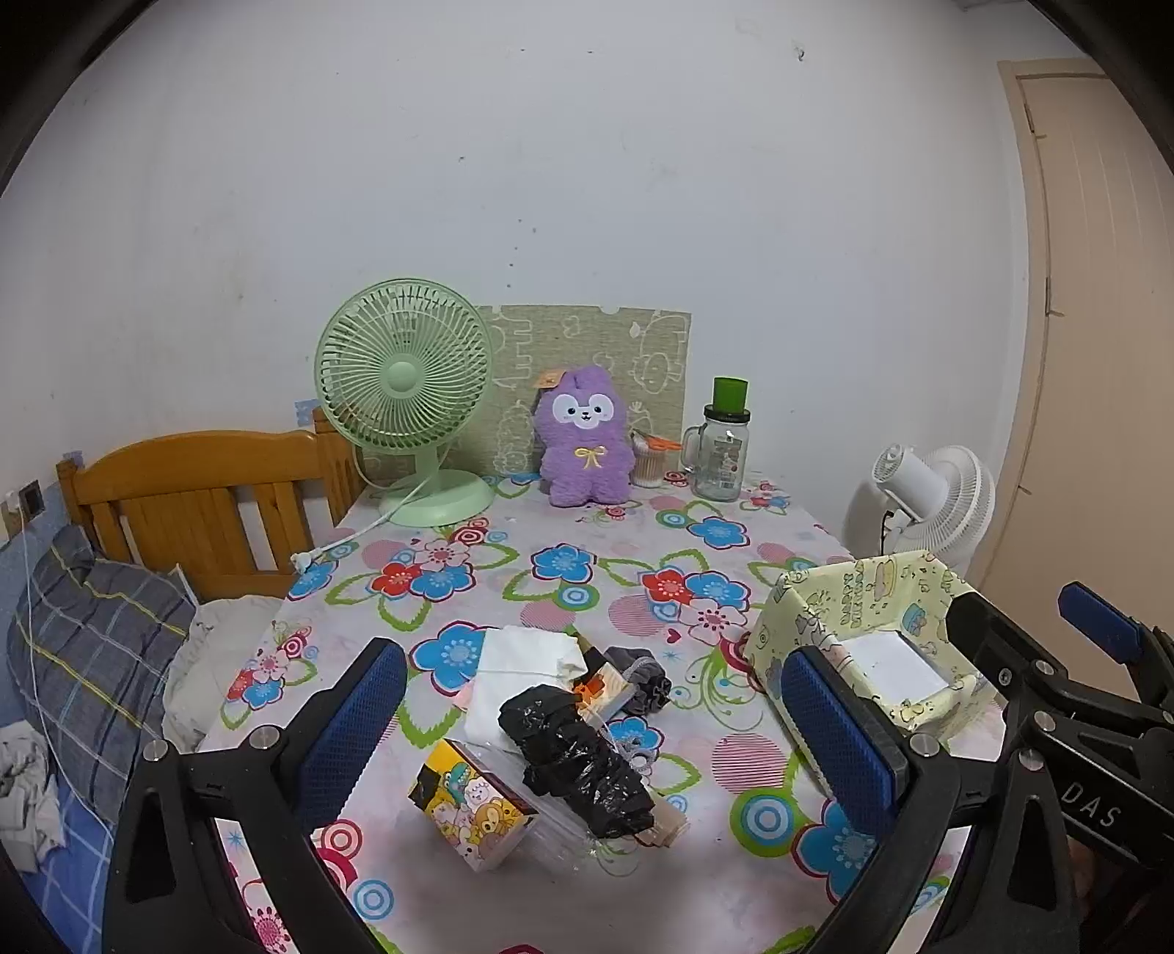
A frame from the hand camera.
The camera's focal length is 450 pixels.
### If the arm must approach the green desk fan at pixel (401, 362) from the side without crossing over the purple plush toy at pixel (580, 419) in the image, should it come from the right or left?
Left

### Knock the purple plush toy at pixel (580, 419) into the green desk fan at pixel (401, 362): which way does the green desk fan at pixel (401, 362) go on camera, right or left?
Left

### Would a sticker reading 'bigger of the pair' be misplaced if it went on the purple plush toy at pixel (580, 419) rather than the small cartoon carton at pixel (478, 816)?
No

